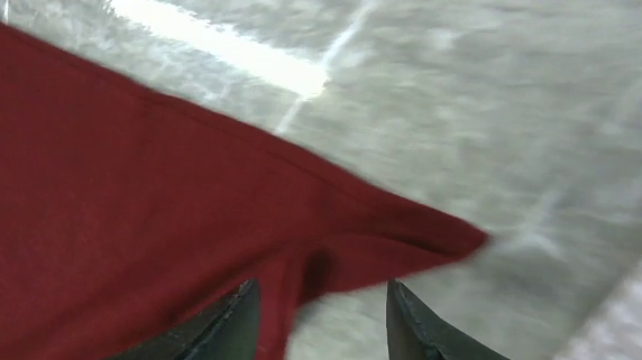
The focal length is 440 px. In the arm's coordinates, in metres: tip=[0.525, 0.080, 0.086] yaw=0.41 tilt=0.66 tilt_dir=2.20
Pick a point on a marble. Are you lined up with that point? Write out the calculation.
Marble: at (511, 98)
Where the gripper would land if lowered straight down: (349, 242)
Gap right in the picture ~ 0.069 m
Gap up in the picture ~ 0.066 m
Picture right, in the arm's axes = (cos(yaw), sin(yaw)) = (cos(0.41), sin(0.41)) = (0.917, 0.399)
Picture up, in the arm's axes = (-sin(yaw), cos(yaw)) = (-0.399, 0.917)
Move = gap right * picture right + gap up * picture up = 0.069 * (0.917, 0.399) + 0.066 * (-0.399, 0.917) = (0.037, 0.088) m
New position = tip + move = (0.525, 0.080) + (0.037, 0.088) = (0.562, 0.168) m
Distance to move = sqrt(0.037**2 + 0.088**2) = 0.095 m
Lined up (within 0.02 m)? 0.095 >= 0.02, so no
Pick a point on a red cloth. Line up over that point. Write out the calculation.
Red cloth: at (127, 203)
Where the gripper would land if lowered straight down: (349, 242)
Gap right in the picture ~ -0.116 m
Gap up in the picture ~ 0.016 m
Picture right, in the arm's axes = (cos(yaw), sin(yaw)) = (cos(0.41), sin(0.41)) = (0.917, 0.399)
Picture up, in the arm's axes = (-sin(yaw), cos(yaw)) = (-0.399, 0.917)
Move = gap right * picture right + gap up * picture up = -0.116 * (0.917, 0.399) + 0.016 * (-0.399, 0.917) = (-0.113, -0.032) m
New position = tip + move = (0.525, 0.080) + (-0.113, -0.032) = (0.412, 0.048) m
Distance to move = sqrt((-0.113)**2 + (-0.032)**2) = 0.117 m
Lined up before moving (within 0.02 m)? 0.117 >= 0.02, so no
